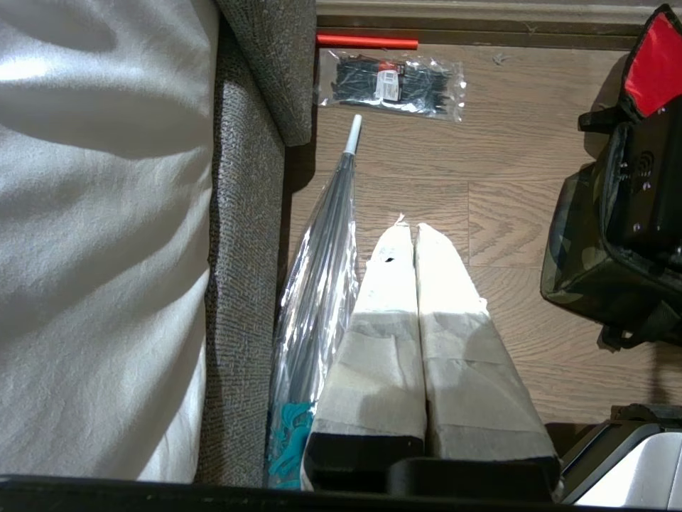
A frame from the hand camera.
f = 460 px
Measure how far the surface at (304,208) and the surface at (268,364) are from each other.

273mm

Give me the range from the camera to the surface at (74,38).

203mm

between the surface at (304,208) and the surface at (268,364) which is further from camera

The surface at (304,208)

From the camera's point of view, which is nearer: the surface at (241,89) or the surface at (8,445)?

The surface at (8,445)

